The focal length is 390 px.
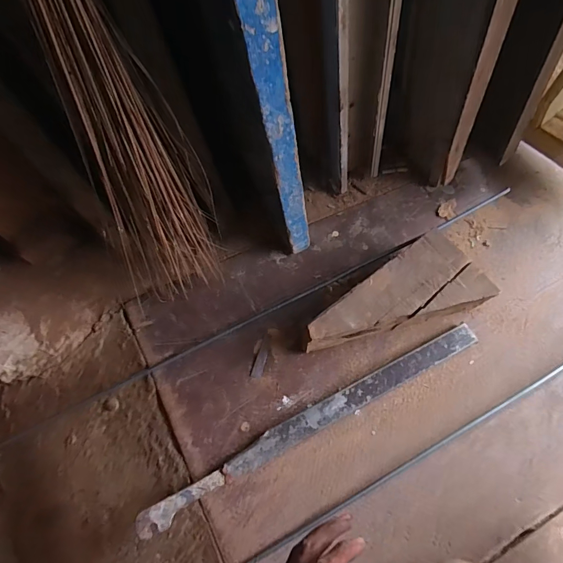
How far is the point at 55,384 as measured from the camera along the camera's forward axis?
0.62m

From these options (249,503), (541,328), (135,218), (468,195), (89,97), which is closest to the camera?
(89,97)

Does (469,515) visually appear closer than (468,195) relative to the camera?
Yes

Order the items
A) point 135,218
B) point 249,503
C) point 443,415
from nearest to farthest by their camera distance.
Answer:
point 135,218, point 249,503, point 443,415

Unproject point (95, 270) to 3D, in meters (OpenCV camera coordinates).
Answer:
(-0.292, -0.017, 0.614)

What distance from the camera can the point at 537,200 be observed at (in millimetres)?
751

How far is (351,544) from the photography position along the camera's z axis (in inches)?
12.54

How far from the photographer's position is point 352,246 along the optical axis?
0.68m

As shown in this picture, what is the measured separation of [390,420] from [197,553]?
0.31 m

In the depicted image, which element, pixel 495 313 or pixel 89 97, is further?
pixel 495 313

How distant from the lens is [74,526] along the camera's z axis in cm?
56.4

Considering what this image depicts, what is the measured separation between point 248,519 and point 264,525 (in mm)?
22

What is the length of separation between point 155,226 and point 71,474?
1.300 feet

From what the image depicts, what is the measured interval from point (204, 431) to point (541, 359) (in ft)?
1.71

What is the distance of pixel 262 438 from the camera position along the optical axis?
53.4 centimetres

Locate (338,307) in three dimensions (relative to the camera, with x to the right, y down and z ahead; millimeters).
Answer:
(80, 37, 550)

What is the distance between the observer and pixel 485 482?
1.756ft

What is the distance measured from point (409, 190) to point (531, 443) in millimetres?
461

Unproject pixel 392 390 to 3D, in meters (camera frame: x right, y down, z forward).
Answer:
(0.162, 0.159, 0.574)

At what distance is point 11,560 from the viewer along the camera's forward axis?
1.953 ft

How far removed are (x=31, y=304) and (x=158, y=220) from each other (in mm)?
303

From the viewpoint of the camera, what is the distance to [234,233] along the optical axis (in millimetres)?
667

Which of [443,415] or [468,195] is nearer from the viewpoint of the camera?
[443,415]
